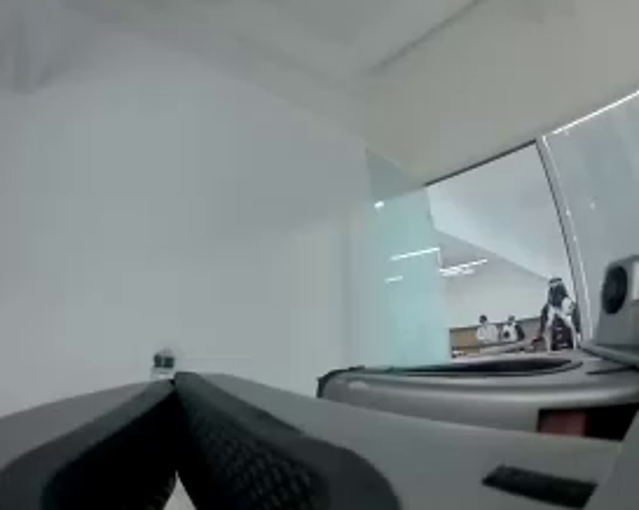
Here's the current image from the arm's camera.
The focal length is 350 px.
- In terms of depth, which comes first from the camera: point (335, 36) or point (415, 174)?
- Point (335, 36).
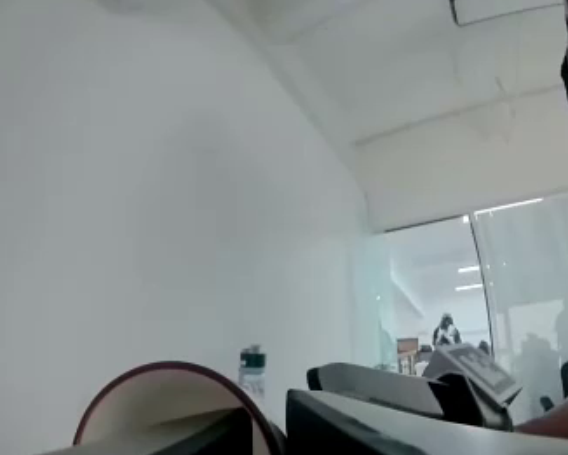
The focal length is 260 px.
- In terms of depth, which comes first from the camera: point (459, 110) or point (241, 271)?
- Point (241, 271).
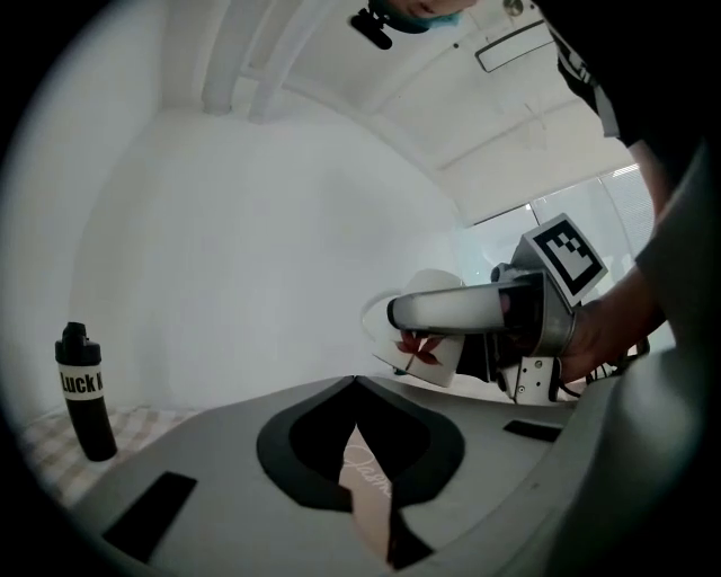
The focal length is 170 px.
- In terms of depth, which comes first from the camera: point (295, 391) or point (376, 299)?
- Point (295, 391).
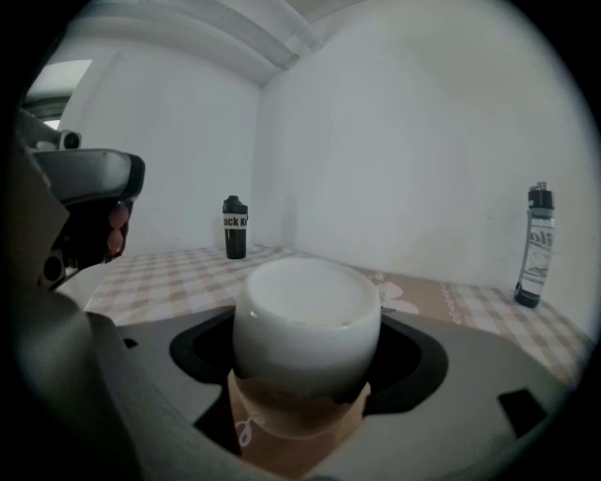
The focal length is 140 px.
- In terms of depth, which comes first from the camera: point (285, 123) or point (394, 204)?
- Point (394, 204).
